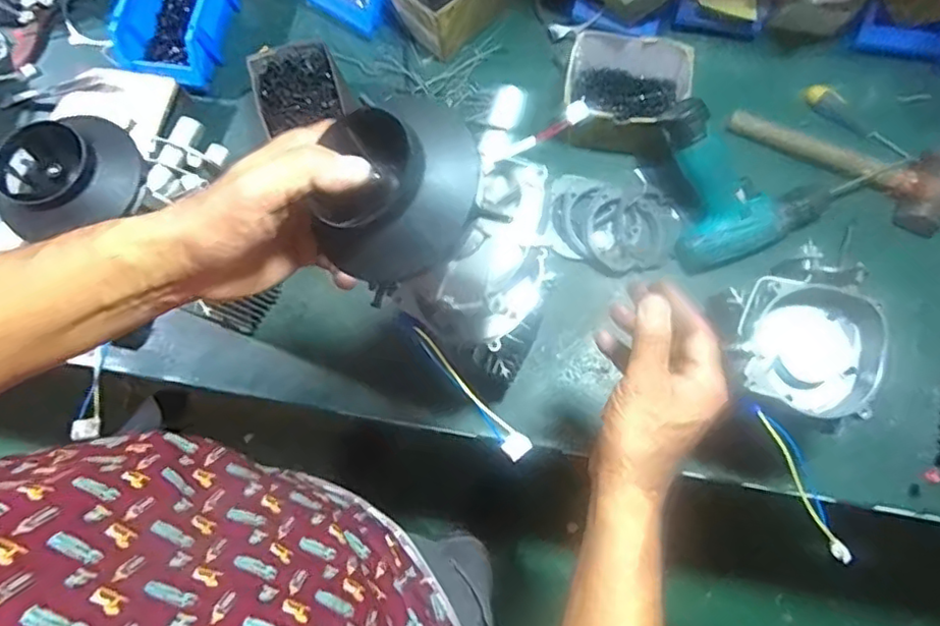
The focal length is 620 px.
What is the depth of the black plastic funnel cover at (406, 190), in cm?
32.4
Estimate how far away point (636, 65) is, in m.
0.737
